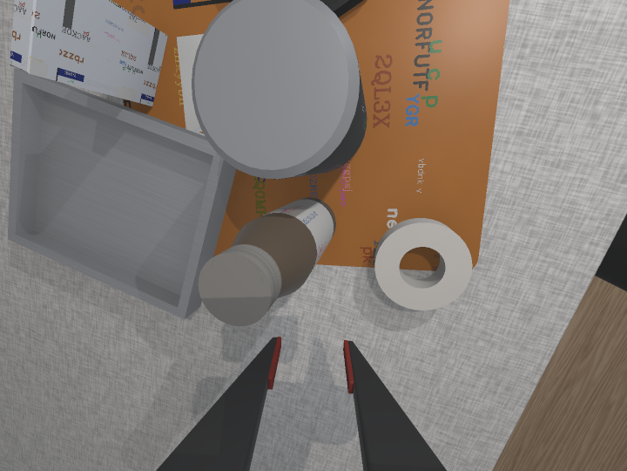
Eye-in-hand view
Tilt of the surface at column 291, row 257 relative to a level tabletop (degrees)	73
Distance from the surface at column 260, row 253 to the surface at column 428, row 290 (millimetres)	150
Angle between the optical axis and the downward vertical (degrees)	18
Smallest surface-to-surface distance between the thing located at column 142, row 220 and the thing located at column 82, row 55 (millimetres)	8
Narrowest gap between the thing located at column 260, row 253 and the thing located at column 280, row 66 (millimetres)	19
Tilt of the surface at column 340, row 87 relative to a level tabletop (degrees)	0
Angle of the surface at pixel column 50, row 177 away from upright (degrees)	90
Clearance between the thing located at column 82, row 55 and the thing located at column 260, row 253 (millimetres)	144
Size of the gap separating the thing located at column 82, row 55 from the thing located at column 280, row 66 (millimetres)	100
